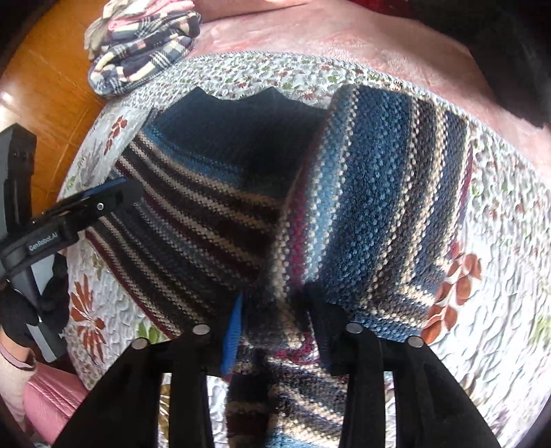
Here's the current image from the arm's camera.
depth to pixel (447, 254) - 9.0 cm
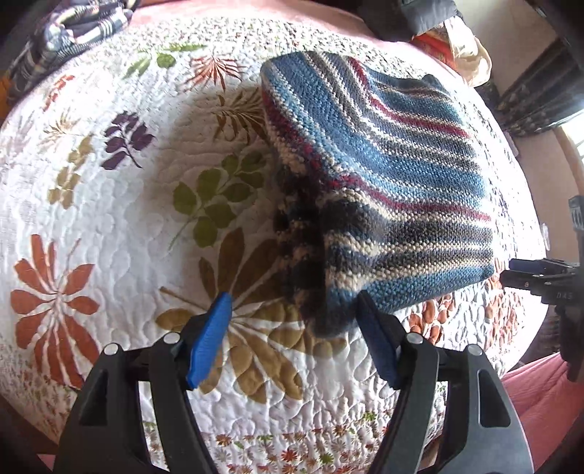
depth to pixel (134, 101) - 17.8 cm
